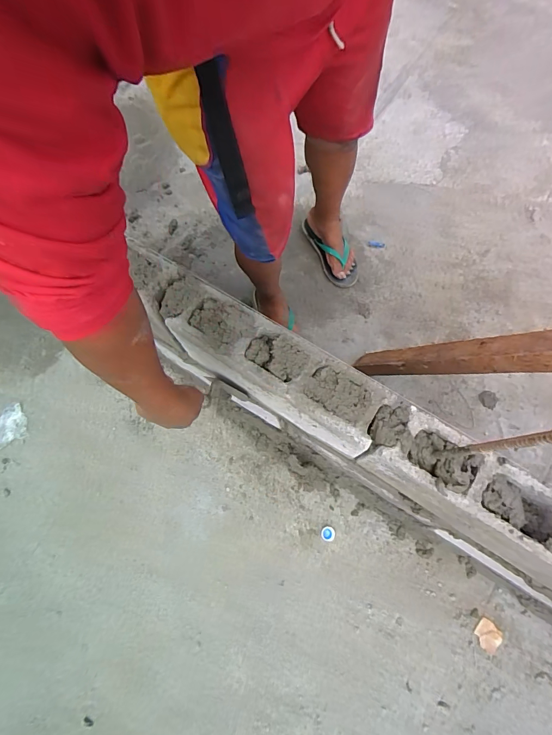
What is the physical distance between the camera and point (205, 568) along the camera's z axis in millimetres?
902

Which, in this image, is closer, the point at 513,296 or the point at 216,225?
the point at 513,296

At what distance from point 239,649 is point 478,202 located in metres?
1.49

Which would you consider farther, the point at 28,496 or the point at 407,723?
the point at 28,496

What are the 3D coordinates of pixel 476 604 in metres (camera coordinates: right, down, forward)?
(0.470, 0.557, 0.848)

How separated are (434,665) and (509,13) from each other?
7.954 ft

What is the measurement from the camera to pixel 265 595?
34.48 inches

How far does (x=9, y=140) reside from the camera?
0.558 ft

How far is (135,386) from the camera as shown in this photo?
0.41 metres

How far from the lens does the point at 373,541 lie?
35.57 inches

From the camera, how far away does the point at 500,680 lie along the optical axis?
79.8 centimetres

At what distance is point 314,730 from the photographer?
2.583 ft

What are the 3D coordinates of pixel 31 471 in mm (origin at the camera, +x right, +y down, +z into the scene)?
(-675, 286, 996)

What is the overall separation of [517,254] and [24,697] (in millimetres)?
1798

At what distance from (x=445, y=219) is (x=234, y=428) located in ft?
3.21

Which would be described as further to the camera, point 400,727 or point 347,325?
point 347,325

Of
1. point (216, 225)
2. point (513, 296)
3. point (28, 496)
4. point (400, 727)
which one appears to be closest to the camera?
point (400, 727)

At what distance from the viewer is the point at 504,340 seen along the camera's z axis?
624mm

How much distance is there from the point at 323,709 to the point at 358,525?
38.7 cm

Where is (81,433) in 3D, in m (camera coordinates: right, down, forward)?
(-0.553, 0.187, 1.030)

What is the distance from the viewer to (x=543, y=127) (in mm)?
1334

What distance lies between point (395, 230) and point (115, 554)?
1268mm

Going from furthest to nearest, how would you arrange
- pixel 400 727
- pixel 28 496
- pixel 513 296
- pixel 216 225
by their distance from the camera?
pixel 216 225 > pixel 513 296 > pixel 28 496 > pixel 400 727
